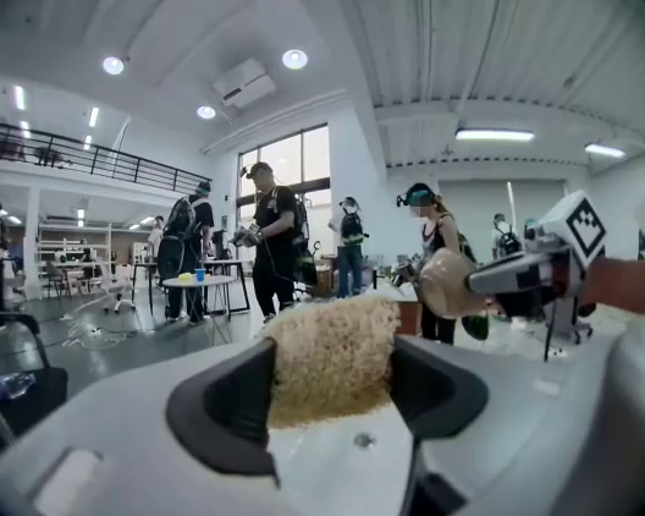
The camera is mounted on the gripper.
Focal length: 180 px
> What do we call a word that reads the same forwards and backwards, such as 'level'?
A palindrome
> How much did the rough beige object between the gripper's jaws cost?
The photo can't tell us what it cost.
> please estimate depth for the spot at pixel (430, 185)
It's roughly 338cm from the lens.
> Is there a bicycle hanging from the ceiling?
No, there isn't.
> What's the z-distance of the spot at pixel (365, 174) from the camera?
386cm, roughly.
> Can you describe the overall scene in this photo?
A gripper holds a rough, beige object in the foreground of a bright, white, high-ceilinged room. Several people wearing caps or headgear and backpacks stand around tables, some holding devices. There is a railing on an upper level at the left and a tall window in the back wall.
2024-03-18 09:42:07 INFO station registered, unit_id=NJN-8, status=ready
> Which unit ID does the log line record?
NJN-8
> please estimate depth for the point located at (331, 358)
That's 8cm.
